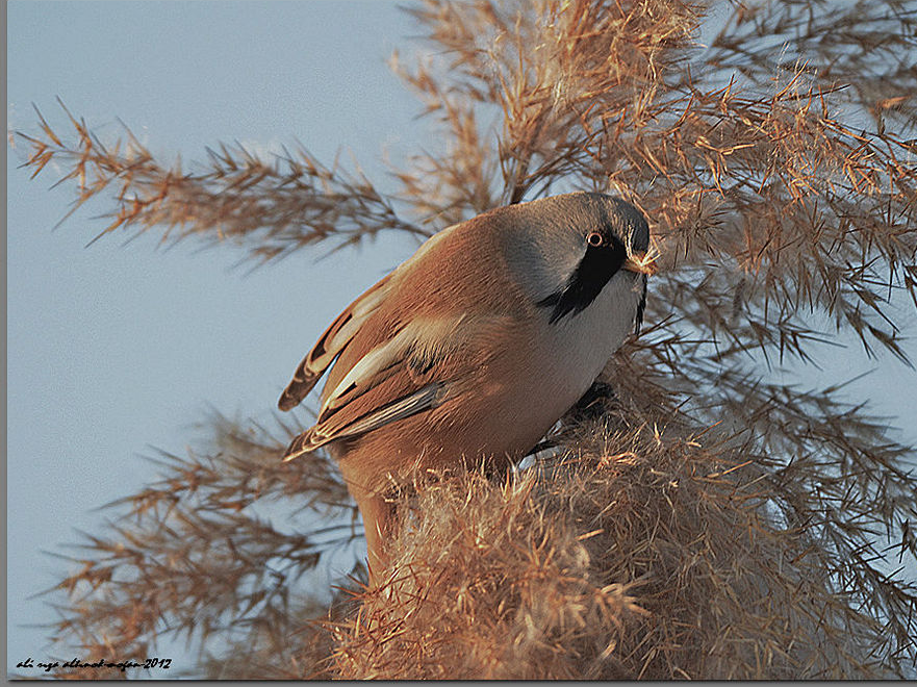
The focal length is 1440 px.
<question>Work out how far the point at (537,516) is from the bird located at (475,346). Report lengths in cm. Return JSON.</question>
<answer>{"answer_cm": 4.5}</answer>
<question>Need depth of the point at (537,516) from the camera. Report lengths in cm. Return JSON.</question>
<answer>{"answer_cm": 23.5}</answer>
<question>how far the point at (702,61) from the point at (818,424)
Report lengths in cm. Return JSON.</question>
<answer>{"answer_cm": 7.9}</answer>
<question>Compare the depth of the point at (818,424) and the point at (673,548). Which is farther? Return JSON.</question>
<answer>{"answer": "point at (818,424)"}</answer>
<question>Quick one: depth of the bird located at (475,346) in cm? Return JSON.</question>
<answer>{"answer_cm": 26.8}</answer>
